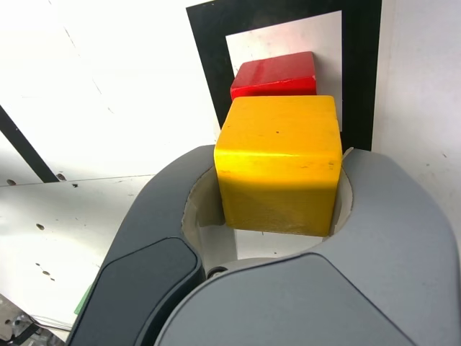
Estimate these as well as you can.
Q: How far should the jaws open to grab the yellow cube located at (x=279, y=162)? Answer in centimetres. Leave out the unit.
A: 4.1
Q: Now find how far the yellow cube located at (x=279, y=162) is from the red cube located at (x=274, y=75). Answer in centimetres. Leave out the unit.
A: 6.3
Q: Distance from camera: which is greater, the yellow cube located at (x=279, y=162) or the red cube located at (x=274, y=75)?
A: red cube
